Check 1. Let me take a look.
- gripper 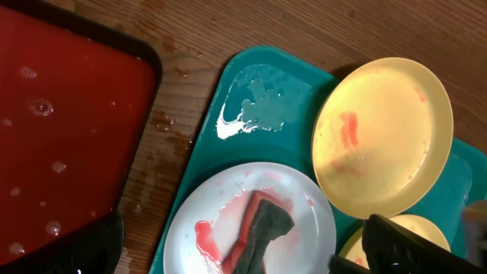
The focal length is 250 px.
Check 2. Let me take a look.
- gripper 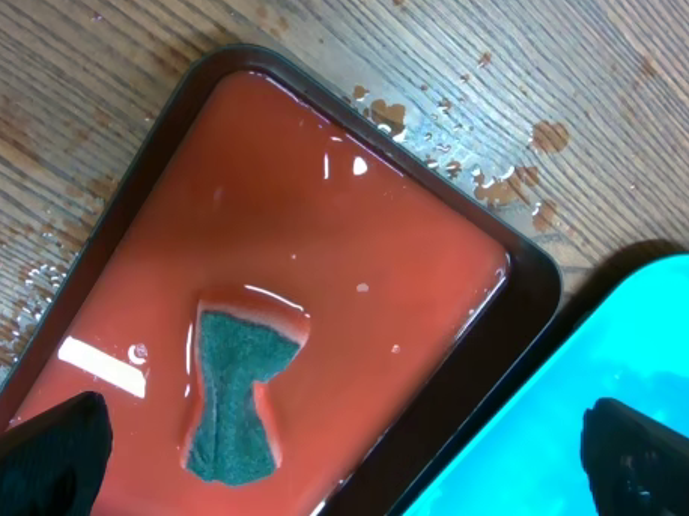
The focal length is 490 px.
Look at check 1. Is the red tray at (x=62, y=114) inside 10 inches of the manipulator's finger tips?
yes
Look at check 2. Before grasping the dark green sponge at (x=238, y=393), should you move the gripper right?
no
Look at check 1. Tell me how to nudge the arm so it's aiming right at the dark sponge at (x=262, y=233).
0.7 inches to the right / 4.8 inches down
